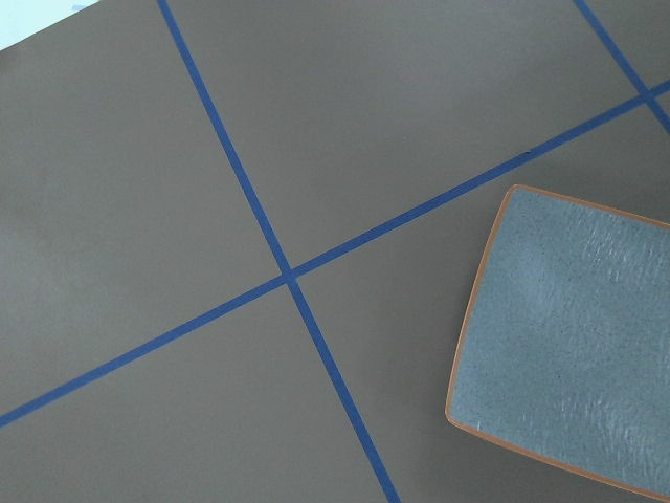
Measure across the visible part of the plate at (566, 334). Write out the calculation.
Real size ≈ 20.9 cm
Edge pixels: (552, 464), (619, 211)
Size in the image = √((619 − 552)² + (464 − 211)²) = 262 px
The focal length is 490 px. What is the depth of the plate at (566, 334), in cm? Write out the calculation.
Depth = focal length × real size ÷ size in the image = 490 × 20.9 ÷ 262 = 39.1 cm
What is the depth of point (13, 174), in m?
0.535
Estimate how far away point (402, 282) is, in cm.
47.1
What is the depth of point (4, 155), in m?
0.541
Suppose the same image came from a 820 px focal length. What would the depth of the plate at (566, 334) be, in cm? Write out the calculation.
Depth = focal length × real size ÷ size in the image = 820 × 20.9 ÷ 262 = 65.4 cm
